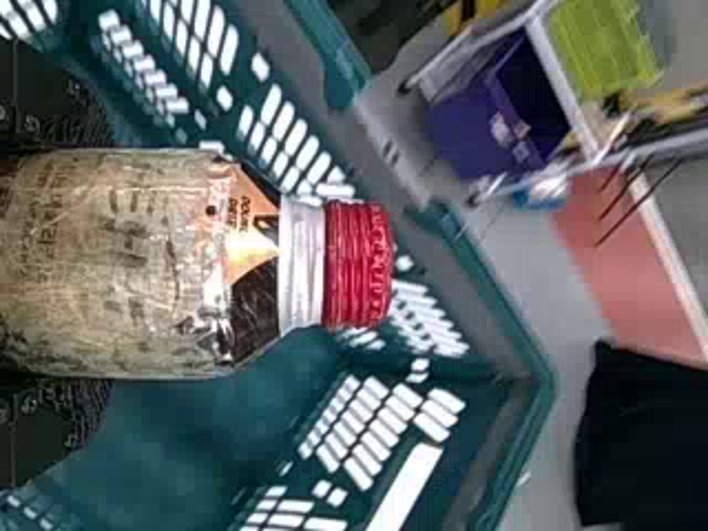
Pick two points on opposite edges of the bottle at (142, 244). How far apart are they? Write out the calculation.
Actual size ~ 6.7 cm
Opposite edges: (142, 151), (142, 377)
Size in pixels = 377 - 151 = 226 px
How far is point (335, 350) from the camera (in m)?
0.542
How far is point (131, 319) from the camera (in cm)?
12.8
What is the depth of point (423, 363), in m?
0.442
